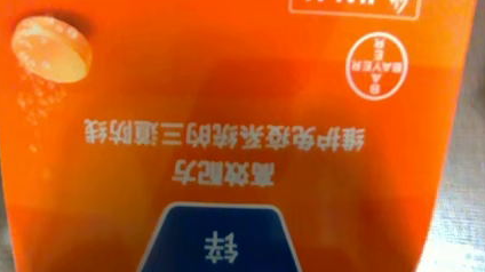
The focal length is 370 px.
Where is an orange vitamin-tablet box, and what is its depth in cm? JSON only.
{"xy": [228, 74], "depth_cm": 5.3}
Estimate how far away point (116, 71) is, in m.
0.05
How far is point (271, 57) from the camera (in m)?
0.05
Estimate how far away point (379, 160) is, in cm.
5.6
